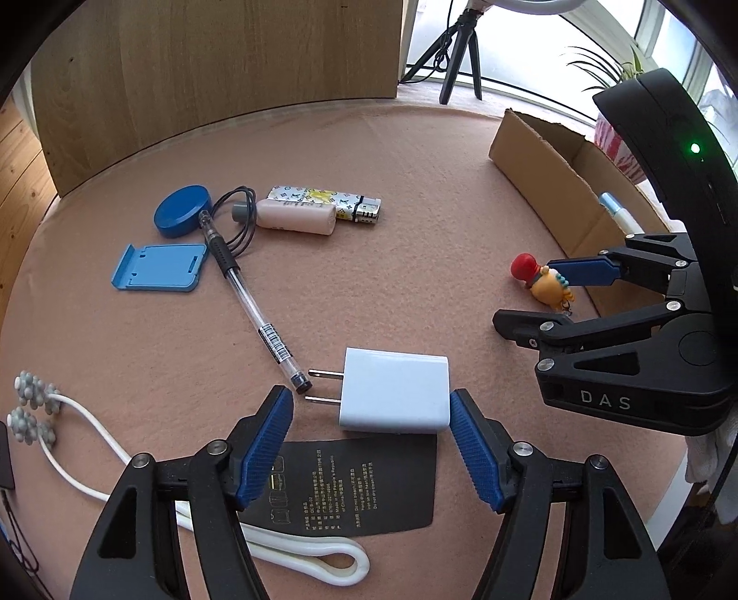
Operator: What's the depth of the white charger in this frame? Round it. Answer in a sentence. Answer "skip" if you can't see it.
Robot: Seen from the camera, the white charger lies at a depth of 11 cm.
Operator: Need to know how much deeper pixel (x=443, y=156) is than pixel (x=553, y=462). Round it. Answer in a sentence.
Robot: The additional distance from the camera to pixel (x=443, y=156), beyond pixel (x=553, y=462), is 18 cm.
Operator: Compared with pixel (x=262, y=197), is pixel (x=351, y=90) farther from the camera?
Robot: yes
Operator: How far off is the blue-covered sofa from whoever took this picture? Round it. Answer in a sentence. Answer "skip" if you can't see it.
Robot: skip
Operator: Find the black card and give the pixel. Answer "skip" if you can't see it.
Robot: (x=351, y=489)
